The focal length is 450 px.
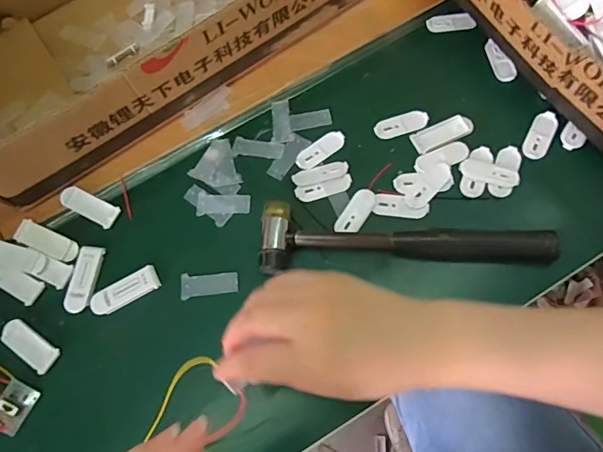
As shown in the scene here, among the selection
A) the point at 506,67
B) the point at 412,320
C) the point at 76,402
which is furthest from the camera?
the point at 506,67

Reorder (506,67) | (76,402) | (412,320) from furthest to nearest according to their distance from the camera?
(506,67) → (76,402) → (412,320)

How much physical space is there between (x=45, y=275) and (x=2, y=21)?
0.280 metres

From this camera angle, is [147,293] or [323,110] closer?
[147,293]

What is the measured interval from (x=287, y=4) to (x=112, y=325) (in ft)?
1.037

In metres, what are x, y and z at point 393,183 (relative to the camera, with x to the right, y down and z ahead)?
(0.081, -0.037, 0.397)

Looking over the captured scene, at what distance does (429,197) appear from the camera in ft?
1.274

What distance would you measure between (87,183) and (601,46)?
17.46 inches

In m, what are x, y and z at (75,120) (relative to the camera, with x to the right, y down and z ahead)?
(-0.181, -0.085, 0.368)

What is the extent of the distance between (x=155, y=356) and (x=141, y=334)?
2.3cm

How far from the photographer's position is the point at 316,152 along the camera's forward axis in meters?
0.418

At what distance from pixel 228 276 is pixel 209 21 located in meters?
0.210

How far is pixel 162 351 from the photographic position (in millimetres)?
374

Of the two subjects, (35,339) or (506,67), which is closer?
(35,339)

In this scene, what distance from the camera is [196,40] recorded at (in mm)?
372

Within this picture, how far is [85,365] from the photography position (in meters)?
0.376

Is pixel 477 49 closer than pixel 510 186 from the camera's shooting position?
No

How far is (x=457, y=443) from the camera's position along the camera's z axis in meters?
0.480

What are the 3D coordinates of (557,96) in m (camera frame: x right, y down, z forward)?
(0.221, -0.112, 0.384)

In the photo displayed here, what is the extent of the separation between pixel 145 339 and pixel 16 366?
0.105 meters

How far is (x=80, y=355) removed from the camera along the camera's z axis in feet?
1.238

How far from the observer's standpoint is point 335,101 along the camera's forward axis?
434 mm

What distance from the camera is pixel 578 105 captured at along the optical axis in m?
0.368
